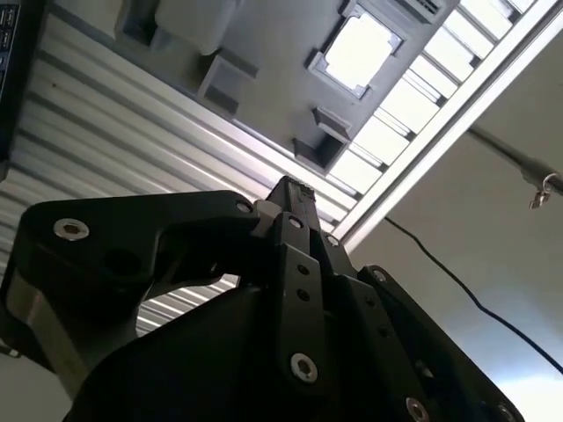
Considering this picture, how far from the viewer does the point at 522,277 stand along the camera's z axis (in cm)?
157.4

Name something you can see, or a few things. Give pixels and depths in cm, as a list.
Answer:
- cpu (356, 48): 27.3 cm

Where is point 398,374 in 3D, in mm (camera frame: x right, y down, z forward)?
(24, 34, 71)

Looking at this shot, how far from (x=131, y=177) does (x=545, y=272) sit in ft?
6.040

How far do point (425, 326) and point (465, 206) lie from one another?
1422 mm

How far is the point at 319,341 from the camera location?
0.231 ft

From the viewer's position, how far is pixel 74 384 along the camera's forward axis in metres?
0.062

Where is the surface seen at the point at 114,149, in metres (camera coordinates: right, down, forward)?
(-0.161, -0.060, 0.336)

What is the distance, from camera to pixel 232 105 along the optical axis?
293 millimetres

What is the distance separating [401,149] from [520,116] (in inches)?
42.50

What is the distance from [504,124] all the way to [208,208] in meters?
1.341

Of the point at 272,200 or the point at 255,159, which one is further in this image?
the point at 255,159

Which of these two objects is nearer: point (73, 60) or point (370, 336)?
point (370, 336)

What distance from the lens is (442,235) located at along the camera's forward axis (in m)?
1.421

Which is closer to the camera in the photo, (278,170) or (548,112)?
(278,170)

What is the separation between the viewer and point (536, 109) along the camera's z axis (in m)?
1.131

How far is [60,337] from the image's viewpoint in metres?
0.064

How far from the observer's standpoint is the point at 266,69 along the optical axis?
0.964 feet
